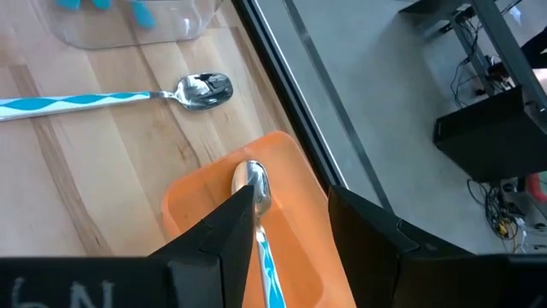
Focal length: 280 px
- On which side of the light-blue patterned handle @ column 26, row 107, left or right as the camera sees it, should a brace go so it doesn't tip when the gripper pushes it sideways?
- left
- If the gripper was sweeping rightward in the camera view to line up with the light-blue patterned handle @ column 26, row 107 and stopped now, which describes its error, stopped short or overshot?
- overshot
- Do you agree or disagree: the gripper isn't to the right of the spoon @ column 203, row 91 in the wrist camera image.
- disagree
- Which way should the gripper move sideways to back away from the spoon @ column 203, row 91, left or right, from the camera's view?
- right
